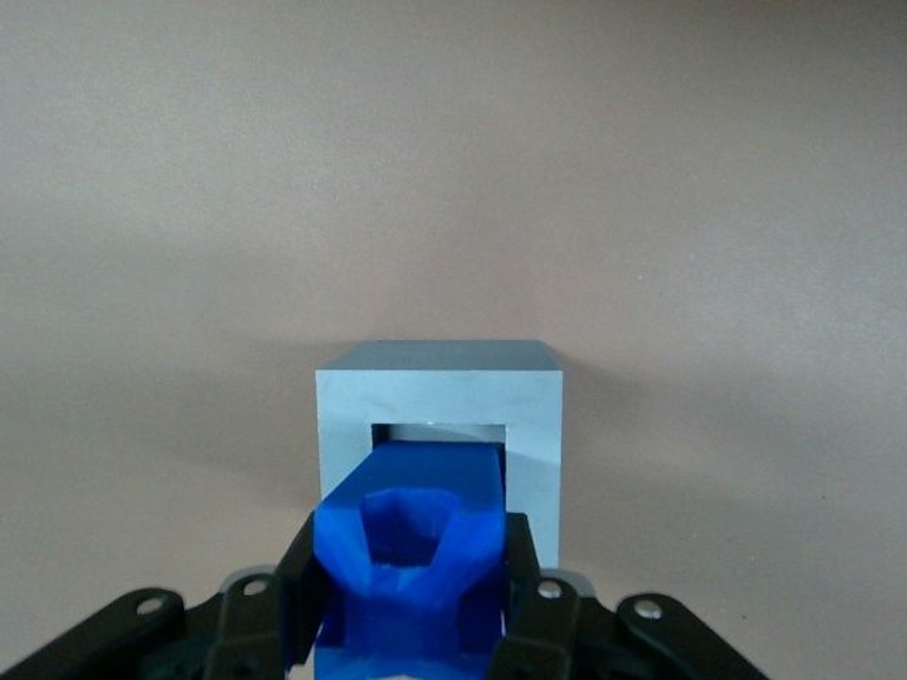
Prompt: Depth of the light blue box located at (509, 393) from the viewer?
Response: 19.6 cm

